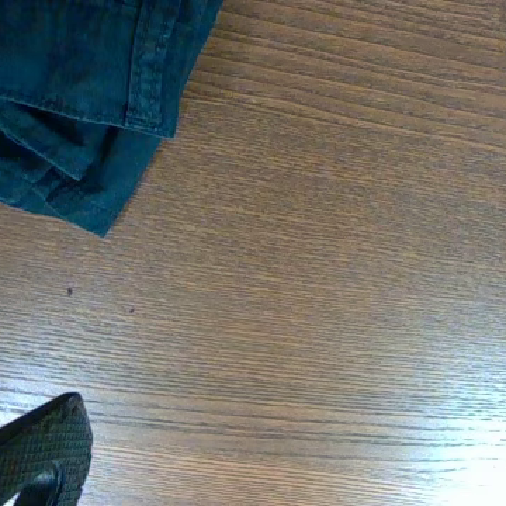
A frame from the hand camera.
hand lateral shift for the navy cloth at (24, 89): left 10.2 cm
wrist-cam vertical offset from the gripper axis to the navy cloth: up 5.4 cm
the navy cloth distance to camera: 16.0 cm
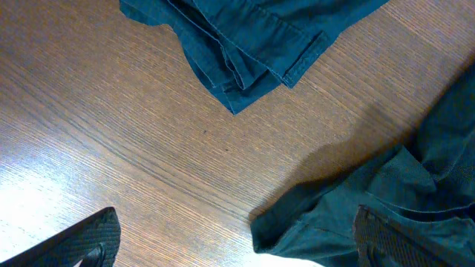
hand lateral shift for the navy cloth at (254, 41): right 1.5 cm
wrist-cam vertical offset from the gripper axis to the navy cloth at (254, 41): up 5.3 cm
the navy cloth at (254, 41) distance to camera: 20.7 cm
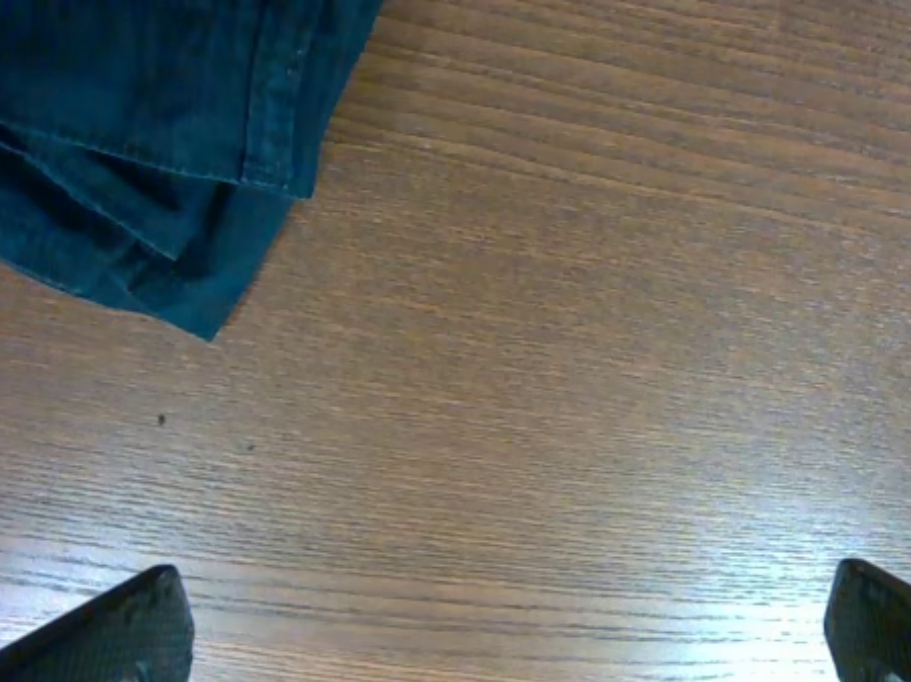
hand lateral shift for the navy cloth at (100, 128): left 10.1 cm
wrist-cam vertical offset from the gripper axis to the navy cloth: up 5.4 cm
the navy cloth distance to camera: 16.0 cm
